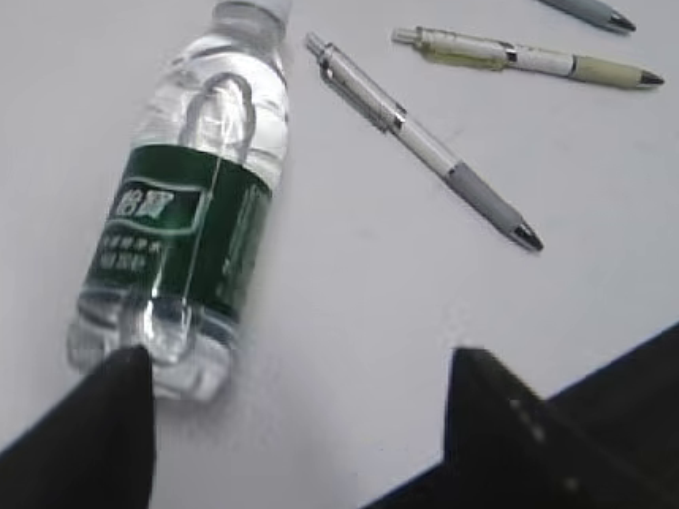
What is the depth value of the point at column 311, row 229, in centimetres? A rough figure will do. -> 34 cm.
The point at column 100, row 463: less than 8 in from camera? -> yes
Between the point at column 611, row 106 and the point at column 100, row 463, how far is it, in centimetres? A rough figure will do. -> Roughly 37 cm.
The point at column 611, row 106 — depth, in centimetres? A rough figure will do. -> The depth is 40 cm.
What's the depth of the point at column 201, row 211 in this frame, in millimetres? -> Around 273 mm.
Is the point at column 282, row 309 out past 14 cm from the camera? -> yes
